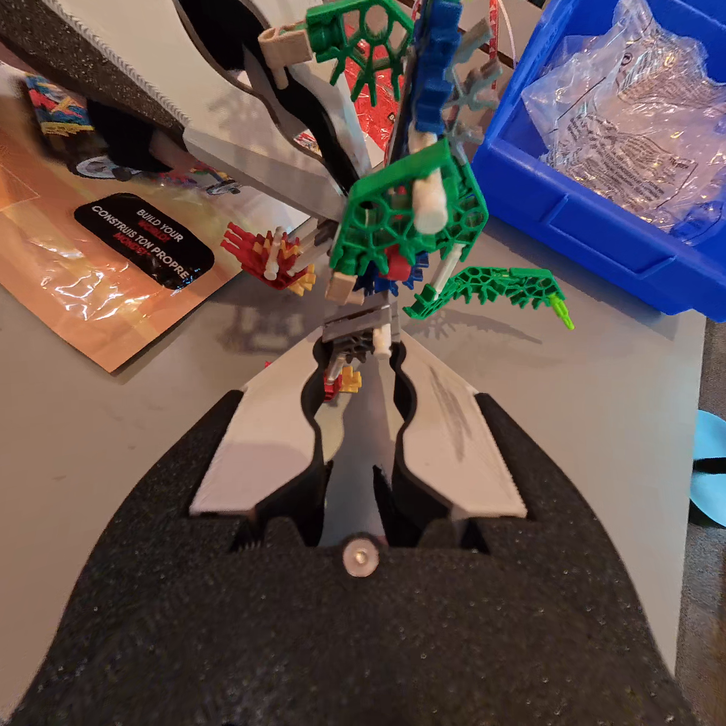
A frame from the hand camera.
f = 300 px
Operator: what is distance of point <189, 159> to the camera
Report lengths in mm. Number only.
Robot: 114
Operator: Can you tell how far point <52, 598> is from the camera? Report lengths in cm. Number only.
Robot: 11.9
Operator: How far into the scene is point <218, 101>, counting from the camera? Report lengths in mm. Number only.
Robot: 92
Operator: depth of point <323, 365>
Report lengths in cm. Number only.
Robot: 11.9
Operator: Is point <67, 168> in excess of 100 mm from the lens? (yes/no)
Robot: yes
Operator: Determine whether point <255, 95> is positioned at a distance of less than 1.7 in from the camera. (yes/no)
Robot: no
